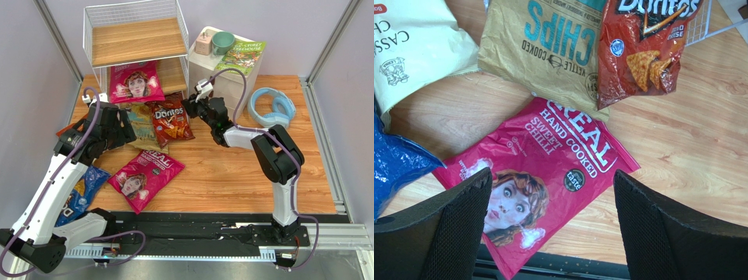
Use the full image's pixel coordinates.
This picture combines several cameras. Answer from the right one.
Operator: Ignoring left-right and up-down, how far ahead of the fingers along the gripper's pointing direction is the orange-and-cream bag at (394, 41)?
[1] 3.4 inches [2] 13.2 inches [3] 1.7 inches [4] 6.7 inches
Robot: 4
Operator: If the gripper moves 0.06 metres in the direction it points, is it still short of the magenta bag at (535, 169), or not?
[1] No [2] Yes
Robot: 2
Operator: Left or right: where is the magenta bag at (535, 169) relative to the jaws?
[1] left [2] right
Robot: 1
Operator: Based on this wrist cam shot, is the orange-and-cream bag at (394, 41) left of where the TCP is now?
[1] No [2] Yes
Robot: 2
